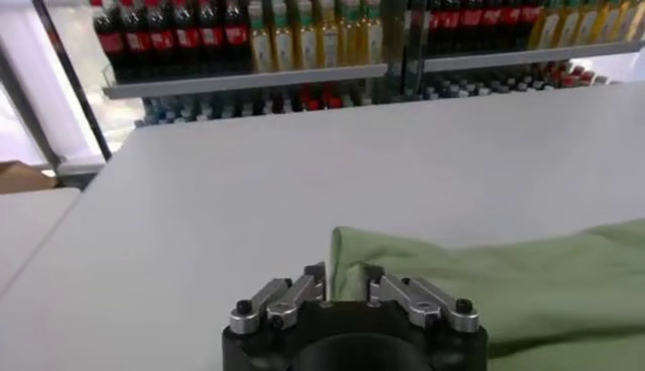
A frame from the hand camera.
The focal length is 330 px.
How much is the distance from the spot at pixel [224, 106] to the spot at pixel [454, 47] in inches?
32.6 inches
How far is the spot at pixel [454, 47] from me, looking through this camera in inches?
44.1 inches
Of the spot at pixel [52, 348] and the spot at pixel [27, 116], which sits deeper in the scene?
The spot at pixel [27, 116]
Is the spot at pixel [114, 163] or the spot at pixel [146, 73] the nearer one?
The spot at pixel [114, 163]
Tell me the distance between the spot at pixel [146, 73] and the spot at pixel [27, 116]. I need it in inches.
39.8 inches
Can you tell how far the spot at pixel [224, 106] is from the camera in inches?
47.5 inches
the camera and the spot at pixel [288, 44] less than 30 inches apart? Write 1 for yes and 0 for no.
0
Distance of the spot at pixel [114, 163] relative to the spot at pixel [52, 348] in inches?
10.9 inches
